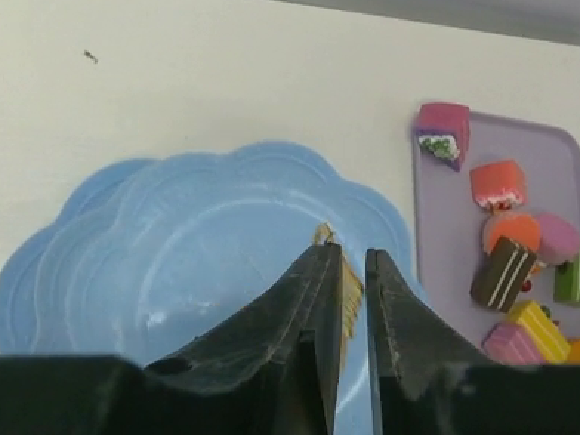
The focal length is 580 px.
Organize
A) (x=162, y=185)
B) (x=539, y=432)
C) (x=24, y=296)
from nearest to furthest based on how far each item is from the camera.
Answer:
(x=539, y=432), (x=162, y=185), (x=24, y=296)

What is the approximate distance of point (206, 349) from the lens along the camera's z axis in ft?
0.272

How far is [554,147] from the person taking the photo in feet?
2.001

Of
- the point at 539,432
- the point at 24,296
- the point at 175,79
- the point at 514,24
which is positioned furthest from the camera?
the point at 514,24

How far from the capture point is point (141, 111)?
468mm

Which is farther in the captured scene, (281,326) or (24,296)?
(24,296)

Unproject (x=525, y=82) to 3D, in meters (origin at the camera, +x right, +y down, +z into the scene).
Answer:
(0.263, -0.151, 0.612)

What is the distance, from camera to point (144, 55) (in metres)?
0.476

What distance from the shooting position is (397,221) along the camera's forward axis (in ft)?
0.900

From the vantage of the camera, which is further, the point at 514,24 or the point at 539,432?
the point at 514,24

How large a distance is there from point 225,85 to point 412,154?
7.23 inches

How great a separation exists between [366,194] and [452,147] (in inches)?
10.62

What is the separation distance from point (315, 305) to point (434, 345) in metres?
0.027

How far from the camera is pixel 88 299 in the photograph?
0.238 meters

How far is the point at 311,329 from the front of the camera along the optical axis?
94 millimetres

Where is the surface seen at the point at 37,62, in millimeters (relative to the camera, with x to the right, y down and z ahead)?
(-185, -115, 449)

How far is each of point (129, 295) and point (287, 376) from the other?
18.3cm

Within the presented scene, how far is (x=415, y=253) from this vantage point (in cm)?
52.6

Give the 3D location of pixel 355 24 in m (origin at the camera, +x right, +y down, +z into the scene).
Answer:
(0.064, -0.187, 0.550)

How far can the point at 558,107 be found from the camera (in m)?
0.622

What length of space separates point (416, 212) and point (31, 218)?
31.3 cm

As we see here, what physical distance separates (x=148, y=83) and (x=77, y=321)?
0.281 meters

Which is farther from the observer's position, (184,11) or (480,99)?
(480,99)
